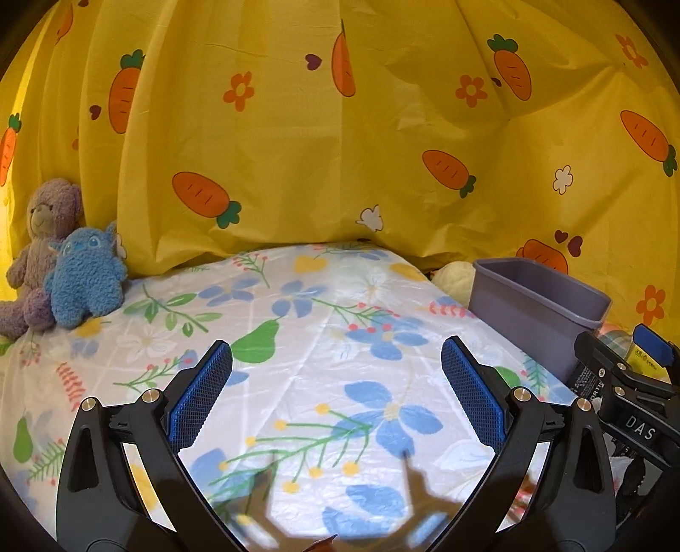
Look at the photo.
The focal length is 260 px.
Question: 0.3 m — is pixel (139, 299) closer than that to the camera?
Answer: no

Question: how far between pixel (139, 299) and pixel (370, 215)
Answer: 0.47 m

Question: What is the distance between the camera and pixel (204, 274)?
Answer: 0.45 m

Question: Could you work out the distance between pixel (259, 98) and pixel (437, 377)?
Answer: 0.52 m

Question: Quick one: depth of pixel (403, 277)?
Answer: 0.44 m

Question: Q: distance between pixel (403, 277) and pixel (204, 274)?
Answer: 0.37 m

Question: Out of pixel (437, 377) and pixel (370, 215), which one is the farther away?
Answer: pixel (370, 215)

